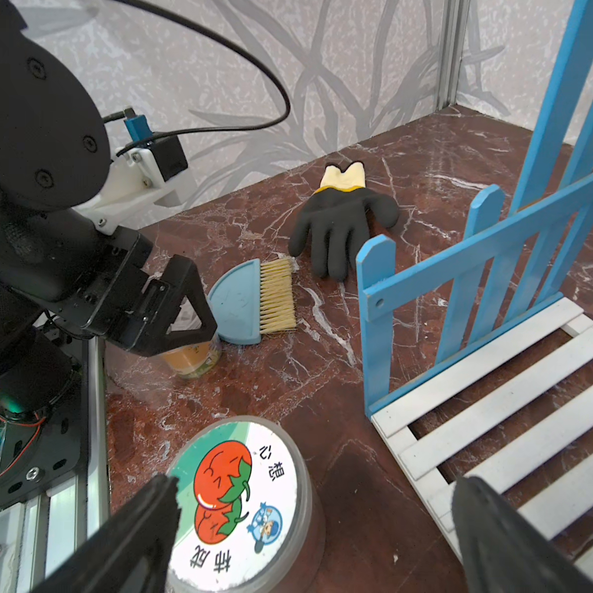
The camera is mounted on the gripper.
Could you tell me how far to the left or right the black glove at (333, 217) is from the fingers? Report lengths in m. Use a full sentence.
The off-center distance of the black glove at (333, 217) from the gripper centerline is 0.020 m right.
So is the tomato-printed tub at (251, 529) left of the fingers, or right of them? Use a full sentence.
The lateral correction needed for the tomato-printed tub at (251, 529) is to the left.
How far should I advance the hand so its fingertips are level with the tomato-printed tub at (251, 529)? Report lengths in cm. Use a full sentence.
The forward distance from the fingertips along the gripper's axis to the tomato-printed tub at (251, 529) is 3.7 cm.
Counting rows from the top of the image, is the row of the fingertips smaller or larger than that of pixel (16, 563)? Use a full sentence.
The row number is smaller for the fingertips.
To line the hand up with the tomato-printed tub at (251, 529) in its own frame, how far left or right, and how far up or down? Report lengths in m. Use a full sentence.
The sideways and vertical offset from the gripper's axis to the tomato-printed tub at (251, 529) is 0.032 m left and 0.081 m down.
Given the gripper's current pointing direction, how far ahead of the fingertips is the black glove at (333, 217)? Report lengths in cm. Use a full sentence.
The forward offset of the black glove at (333, 217) from the gripper's fingertips along the gripper's axis is 36.1 cm.
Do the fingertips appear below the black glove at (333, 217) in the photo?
Yes.
